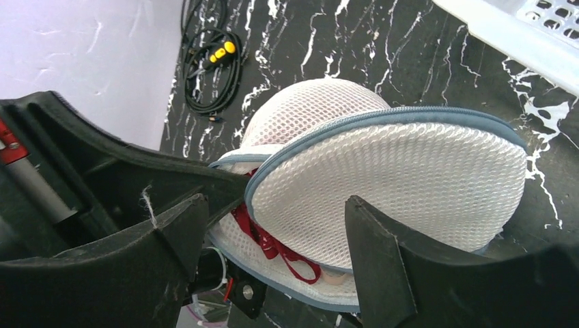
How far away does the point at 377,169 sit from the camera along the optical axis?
145 millimetres

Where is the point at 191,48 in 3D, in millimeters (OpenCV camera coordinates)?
(-190, -229, 568)

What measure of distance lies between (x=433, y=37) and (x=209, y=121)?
36.8 cm

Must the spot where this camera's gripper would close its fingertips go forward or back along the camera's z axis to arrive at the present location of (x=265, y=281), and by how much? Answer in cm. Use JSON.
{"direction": "forward", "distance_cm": 5.8}

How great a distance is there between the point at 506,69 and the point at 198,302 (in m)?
0.530

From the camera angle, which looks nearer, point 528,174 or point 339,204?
point 339,204

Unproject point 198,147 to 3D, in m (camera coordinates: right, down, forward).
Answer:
(-0.166, -0.035, 0.537)

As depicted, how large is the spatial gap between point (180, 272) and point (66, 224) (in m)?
0.061

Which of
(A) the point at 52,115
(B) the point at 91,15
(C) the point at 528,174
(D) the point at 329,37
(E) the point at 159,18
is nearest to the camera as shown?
(A) the point at 52,115

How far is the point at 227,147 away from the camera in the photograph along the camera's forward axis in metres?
0.485

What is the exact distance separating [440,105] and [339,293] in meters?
0.197

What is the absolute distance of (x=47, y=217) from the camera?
0.119 metres

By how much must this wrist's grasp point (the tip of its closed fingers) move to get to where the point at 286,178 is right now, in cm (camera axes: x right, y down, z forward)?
(0.6, -1.2, 0.5)

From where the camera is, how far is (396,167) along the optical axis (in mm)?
143

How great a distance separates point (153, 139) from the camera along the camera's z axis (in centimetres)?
63.1

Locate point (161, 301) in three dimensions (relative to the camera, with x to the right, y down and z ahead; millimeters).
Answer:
(-41, 43, 93)

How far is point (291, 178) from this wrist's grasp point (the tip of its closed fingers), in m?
0.015

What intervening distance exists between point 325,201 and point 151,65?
56.2 cm

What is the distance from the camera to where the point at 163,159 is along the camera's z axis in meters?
0.162

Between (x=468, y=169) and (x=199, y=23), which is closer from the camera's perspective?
(x=468, y=169)

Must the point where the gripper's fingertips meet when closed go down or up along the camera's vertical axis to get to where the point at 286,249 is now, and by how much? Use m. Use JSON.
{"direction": "down", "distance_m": 0.039}

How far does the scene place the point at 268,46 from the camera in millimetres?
438

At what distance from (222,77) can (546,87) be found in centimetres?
42.9

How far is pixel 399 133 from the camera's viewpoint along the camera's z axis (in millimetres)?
127

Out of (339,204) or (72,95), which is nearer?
(339,204)

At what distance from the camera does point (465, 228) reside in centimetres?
16.6

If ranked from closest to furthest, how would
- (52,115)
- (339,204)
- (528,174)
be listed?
(52,115), (339,204), (528,174)
